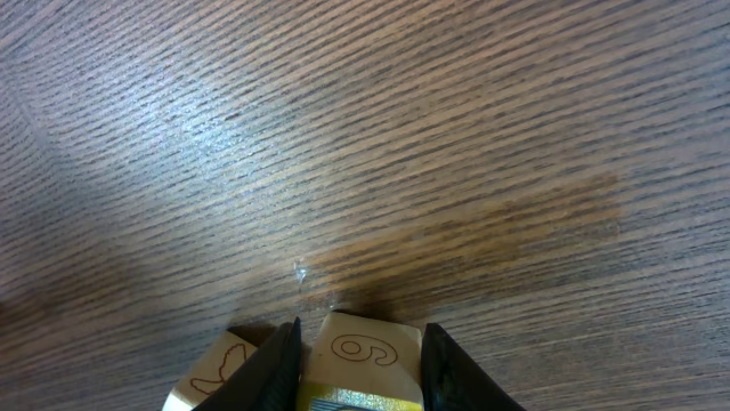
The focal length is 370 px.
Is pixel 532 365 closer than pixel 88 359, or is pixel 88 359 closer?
pixel 532 365

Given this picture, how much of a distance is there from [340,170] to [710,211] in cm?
9.2

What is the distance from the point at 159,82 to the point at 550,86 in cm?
10.6

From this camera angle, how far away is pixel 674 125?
0.09 meters

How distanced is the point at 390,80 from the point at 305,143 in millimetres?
29

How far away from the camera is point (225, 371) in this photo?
108 millimetres

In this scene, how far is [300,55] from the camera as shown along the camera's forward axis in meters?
0.10

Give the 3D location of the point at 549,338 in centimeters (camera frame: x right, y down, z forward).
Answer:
(5.3, 3.8, 10.4)

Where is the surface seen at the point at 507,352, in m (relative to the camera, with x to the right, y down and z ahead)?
(0.043, 0.043, 0.108)

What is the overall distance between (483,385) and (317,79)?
0.08 m

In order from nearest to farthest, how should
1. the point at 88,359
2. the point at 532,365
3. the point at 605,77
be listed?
the point at 605,77 < the point at 532,365 < the point at 88,359

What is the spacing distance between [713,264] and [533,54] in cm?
6.9

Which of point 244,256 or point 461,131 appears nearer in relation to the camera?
point 461,131

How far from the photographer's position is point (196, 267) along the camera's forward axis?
12.0 centimetres

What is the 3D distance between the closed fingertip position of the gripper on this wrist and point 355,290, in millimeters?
19

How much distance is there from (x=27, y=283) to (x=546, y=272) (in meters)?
0.18

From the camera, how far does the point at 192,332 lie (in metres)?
0.13

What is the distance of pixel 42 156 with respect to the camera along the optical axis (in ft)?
0.40

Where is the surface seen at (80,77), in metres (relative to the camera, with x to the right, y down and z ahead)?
(-0.085, -0.038, 0.110)

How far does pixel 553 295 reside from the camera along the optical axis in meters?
0.10

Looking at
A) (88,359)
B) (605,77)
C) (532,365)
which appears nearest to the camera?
(605,77)

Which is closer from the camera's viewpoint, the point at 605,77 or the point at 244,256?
the point at 605,77

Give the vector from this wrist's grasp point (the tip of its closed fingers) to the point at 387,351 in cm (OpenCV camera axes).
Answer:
(0.7, 0.3, 0.2)

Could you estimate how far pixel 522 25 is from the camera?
0.09 metres

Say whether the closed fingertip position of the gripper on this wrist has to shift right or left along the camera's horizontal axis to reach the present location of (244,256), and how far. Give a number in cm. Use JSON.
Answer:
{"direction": "left", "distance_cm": 3.6}

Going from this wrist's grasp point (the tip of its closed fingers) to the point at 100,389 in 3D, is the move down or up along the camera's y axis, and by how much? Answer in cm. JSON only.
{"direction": "down", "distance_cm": 3.8}

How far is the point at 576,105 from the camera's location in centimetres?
8.8
